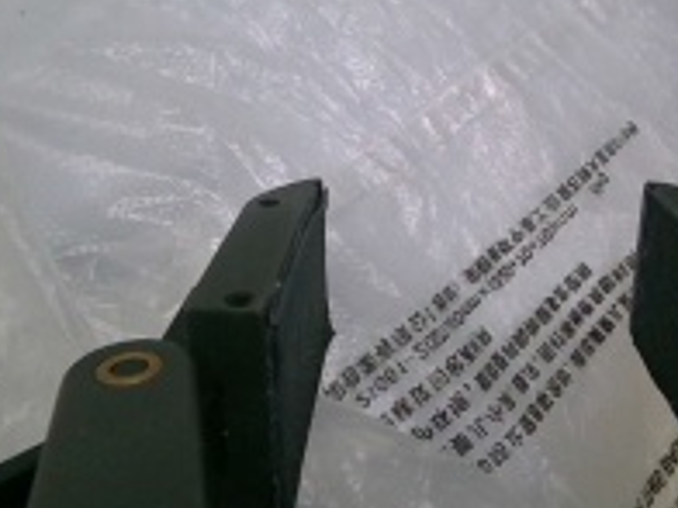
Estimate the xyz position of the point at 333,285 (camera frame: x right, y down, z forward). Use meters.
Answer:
(-0.001, 0.006, 0.136)

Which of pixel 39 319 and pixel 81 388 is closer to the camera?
pixel 81 388

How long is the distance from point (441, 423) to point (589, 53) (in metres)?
0.098

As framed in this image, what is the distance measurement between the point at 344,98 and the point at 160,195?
0.042 meters

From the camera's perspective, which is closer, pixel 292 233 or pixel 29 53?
pixel 292 233

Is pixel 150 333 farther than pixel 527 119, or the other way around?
pixel 527 119

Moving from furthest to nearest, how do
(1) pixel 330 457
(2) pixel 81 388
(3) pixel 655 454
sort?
(3) pixel 655 454 > (1) pixel 330 457 > (2) pixel 81 388

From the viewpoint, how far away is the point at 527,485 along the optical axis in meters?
0.131

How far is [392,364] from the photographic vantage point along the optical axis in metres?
0.133

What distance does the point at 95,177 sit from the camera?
0.430 ft

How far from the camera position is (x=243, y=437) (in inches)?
3.04

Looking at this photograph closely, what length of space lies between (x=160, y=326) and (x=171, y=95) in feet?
0.163

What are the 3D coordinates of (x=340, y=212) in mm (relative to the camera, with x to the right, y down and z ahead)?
(1, -8, 141)

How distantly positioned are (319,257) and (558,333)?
0.064 m

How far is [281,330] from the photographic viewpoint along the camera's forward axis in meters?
0.078

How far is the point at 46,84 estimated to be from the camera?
135 mm

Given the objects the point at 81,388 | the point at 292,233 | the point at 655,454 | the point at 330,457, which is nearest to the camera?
the point at 81,388

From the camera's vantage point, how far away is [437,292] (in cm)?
14.1

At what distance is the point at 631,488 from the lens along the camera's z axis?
0.136 m

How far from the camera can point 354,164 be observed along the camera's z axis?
0.146m

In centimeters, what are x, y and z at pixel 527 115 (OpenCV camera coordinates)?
(4.2, -3.1, 16.2)

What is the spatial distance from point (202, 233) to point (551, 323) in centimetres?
6.9
